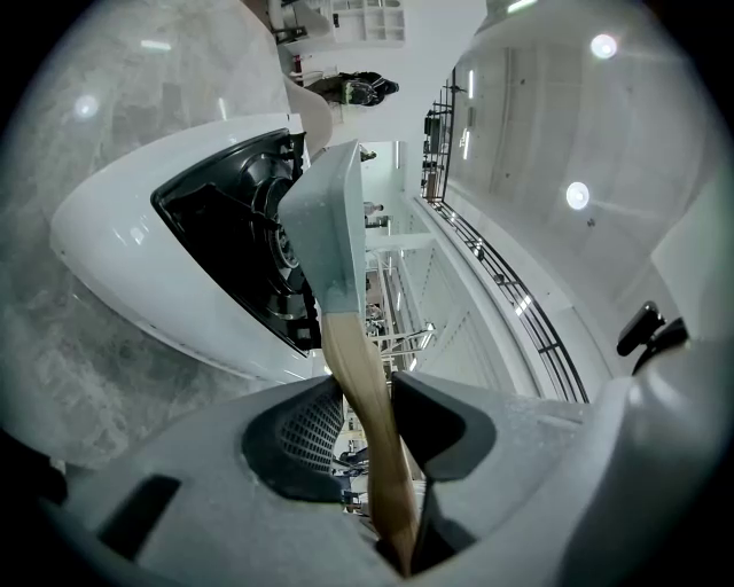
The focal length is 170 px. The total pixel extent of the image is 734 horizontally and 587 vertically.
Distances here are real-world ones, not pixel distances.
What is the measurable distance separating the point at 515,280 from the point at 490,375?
175.2cm

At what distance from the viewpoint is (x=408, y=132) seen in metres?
2.724

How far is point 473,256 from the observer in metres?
2.753

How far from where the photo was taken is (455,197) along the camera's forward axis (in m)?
6.069

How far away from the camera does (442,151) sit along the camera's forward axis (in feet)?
13.693

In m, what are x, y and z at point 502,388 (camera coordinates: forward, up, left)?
(1.548, -1.162, -1.575)

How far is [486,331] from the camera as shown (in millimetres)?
1911

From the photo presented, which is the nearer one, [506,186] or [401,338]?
[401,338]

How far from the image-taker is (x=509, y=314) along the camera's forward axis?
6.061 feet

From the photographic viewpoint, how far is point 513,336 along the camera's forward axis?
67.71 inches

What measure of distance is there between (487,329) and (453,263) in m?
1.297

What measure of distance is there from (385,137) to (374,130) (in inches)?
10.65

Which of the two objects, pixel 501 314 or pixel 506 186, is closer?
pixel 501 314

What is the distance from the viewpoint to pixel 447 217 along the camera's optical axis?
184.39 inches

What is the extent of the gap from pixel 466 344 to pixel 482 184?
5927 mm

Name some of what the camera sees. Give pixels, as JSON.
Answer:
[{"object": "stove", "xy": [138, 305]}, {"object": "pan", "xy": [330, 235]}, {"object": "handle", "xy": [364, 396]}]

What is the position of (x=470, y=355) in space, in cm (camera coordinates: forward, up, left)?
(266.3, -118.5, -180.9)

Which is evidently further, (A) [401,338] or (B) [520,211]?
(B) [520,211]
